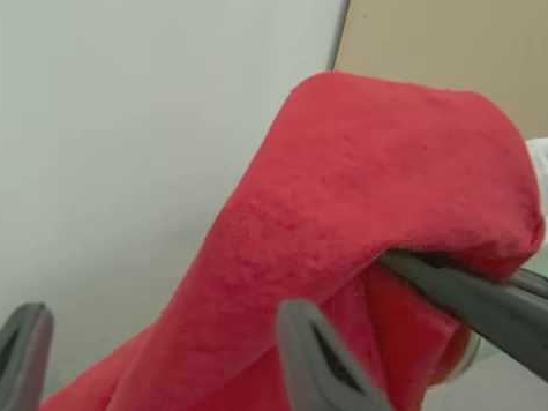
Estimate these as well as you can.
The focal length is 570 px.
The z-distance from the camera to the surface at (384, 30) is 141.8 cm.
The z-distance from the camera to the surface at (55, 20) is 74.1 cm.
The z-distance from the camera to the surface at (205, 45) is 109.5 cm.
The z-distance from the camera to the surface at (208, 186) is 127.1 cm.
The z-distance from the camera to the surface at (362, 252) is 18.3 cm.
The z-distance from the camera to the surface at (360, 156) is 20.2 cm.
